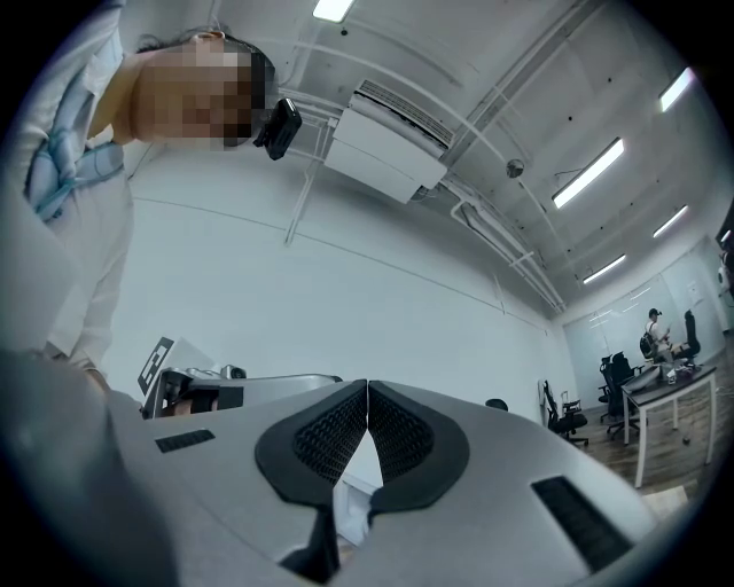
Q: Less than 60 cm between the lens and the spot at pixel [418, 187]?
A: No
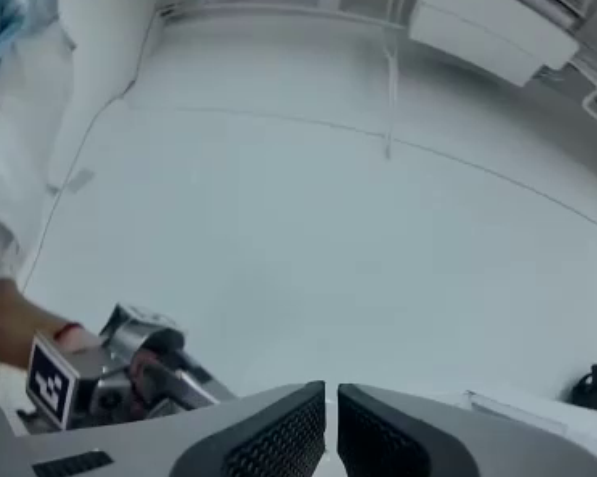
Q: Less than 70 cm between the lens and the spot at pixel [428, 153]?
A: No
